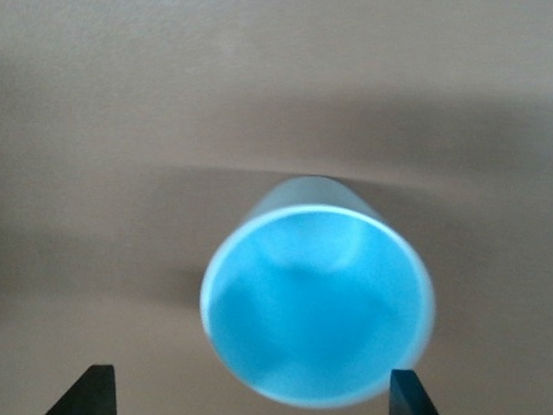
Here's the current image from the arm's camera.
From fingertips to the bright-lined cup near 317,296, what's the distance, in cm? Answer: 7
